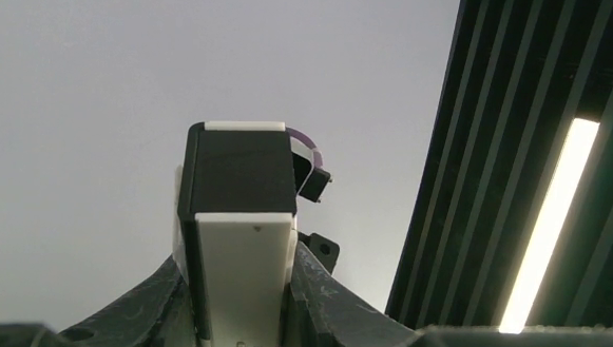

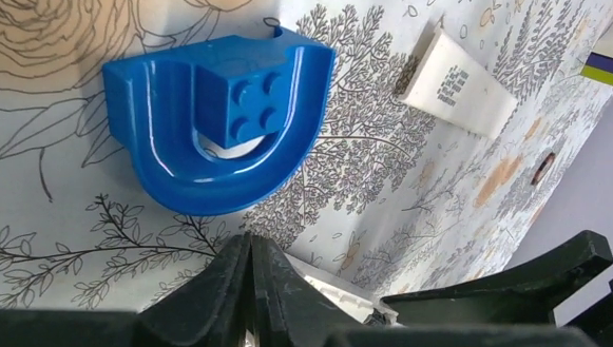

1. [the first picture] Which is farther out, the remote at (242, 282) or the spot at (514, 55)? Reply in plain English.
Between the spot at (514, 55) and the remote at (242, 282), the one that lies farther from the camera is the spot at (514, 55).
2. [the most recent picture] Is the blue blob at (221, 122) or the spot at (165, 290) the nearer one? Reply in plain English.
Between the blue blob at (221, 122) and the spot at (165, 290), the one more in the foreground is the blue blob at (221, 122).
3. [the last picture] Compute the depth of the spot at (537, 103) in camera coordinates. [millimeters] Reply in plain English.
The image puts the spot at (537, 103) at a depth of 355 mm.
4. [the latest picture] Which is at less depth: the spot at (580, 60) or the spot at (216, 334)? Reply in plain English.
In the comparison between the spot at (580, 60) and the spot at (216, 334), the closer to the camera is the spot at (216, 334).
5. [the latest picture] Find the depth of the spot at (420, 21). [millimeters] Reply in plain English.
Measured from the camera, the spot at (420, 21) is 167 mm away.
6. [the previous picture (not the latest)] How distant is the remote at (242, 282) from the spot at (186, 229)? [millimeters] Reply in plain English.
From the spot at (186, 229) to the remote at (242, 282) it is 21 mm.
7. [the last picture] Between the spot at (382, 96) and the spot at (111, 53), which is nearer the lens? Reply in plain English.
When the spot at (111, 53) and the spot at (382, 96) are compared by distance to the camera, the closer is the spot at (111, 53).
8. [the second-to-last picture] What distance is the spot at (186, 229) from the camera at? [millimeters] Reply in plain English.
In camera coordinates, the spot at (186, 229) has a depth of 84 mm.
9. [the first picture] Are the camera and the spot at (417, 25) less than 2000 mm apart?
Yes.
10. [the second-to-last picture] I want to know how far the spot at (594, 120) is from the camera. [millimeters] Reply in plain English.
The range from the camera to the spot at (594, 120) is 1856 mm.
